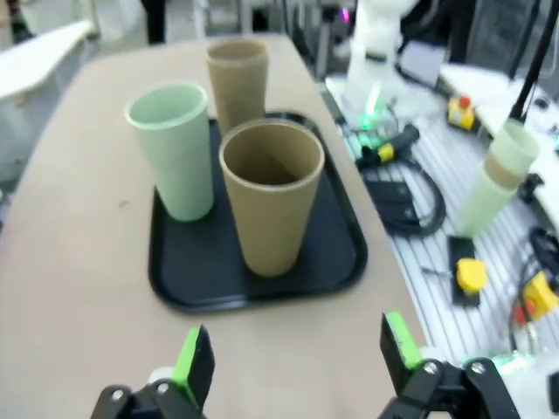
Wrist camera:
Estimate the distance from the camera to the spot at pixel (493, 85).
About 36.0 inches

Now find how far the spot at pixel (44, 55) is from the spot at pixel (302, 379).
About 52.0 inches

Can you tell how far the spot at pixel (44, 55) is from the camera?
About 33.8 inches

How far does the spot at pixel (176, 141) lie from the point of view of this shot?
About 11.7 inches

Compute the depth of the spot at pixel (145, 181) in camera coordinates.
About 17.8 inches

